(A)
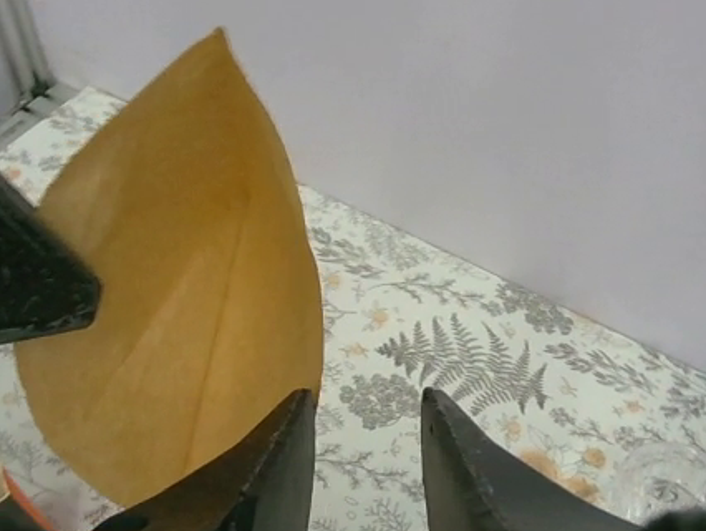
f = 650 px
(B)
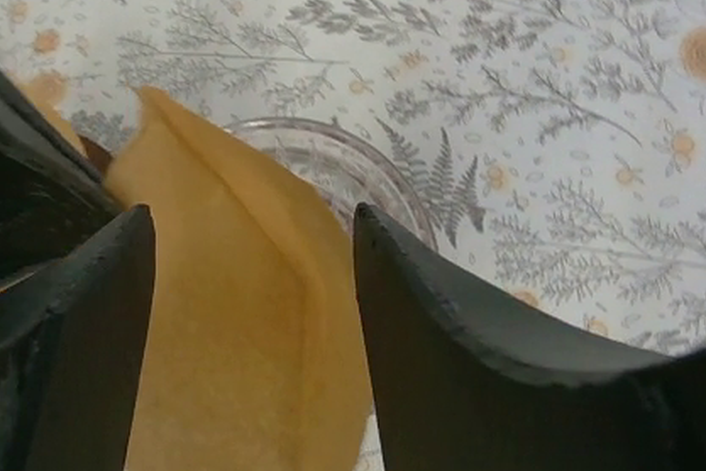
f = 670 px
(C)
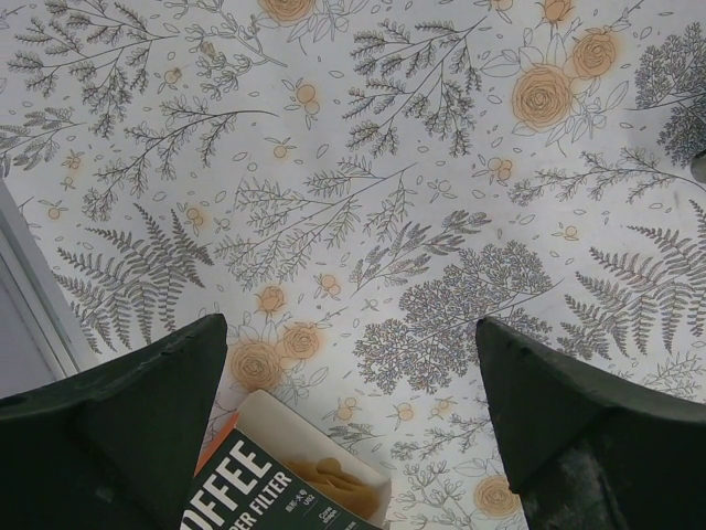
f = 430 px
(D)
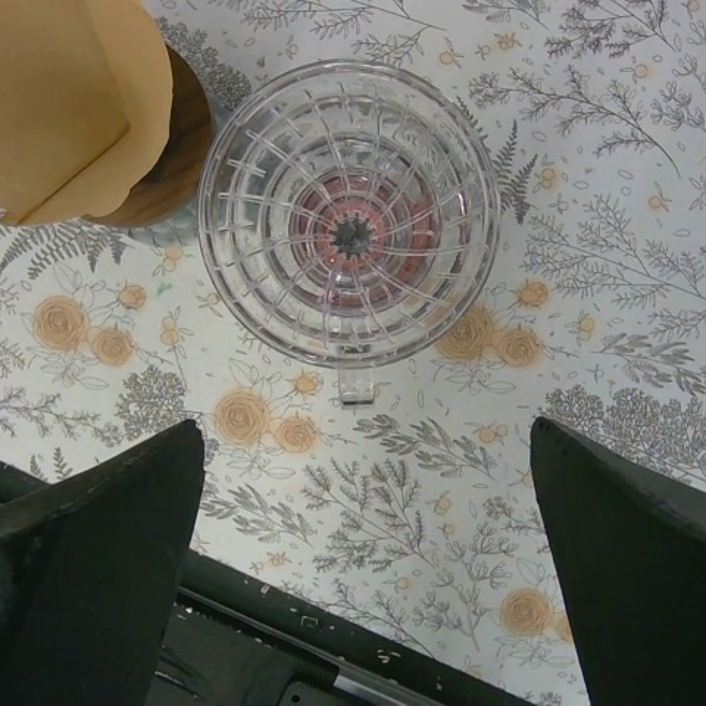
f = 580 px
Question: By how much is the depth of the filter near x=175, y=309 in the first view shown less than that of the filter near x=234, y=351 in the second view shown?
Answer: 4.4 centimetres

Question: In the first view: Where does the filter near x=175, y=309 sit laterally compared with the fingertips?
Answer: 4.4 centimetres to the left

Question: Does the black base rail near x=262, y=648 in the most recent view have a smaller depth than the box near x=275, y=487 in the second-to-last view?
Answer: no

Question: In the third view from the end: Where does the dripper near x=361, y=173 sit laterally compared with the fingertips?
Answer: 7.1 centimetres to the right

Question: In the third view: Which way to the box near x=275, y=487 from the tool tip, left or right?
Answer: left

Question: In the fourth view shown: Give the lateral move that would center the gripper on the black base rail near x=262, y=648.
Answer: 8.1 centimetres to the left

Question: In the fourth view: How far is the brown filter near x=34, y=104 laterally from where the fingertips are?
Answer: 14.6 centimetres to the left

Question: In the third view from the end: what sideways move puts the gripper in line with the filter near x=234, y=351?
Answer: 0.5 centimetres to the left

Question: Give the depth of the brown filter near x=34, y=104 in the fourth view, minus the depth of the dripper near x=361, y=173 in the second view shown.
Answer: -18.5 centimetres

